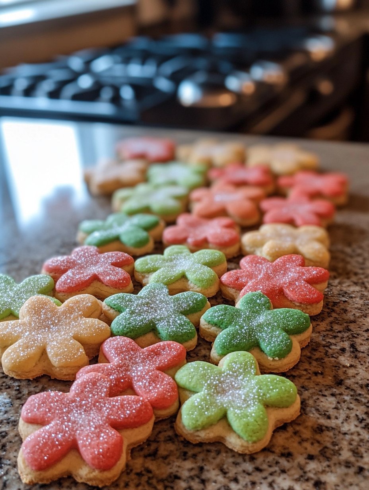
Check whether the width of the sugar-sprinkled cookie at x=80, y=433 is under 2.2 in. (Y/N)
N.

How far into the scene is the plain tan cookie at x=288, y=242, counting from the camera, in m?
0.523 m.

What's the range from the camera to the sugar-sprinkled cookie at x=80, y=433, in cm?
38.8 cm.

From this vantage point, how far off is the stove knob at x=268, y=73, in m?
0.840 m.

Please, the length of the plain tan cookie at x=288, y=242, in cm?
6.4 cm.

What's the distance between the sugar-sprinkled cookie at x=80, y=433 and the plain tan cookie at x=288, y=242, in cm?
21.3 cm.

